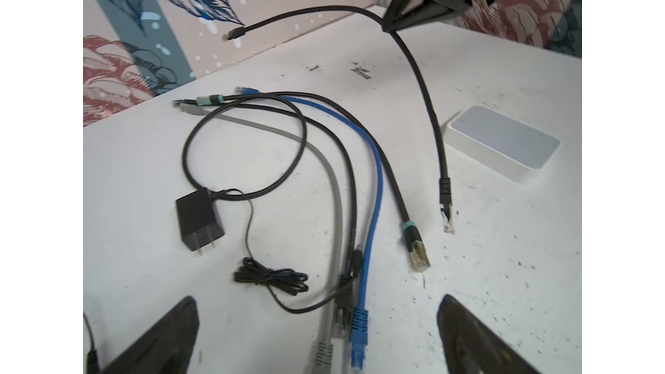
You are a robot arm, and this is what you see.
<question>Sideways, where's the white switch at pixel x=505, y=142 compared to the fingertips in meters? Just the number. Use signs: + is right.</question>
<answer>0.220</answer>
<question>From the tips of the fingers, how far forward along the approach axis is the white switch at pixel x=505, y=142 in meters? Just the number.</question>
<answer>0.197</answer>
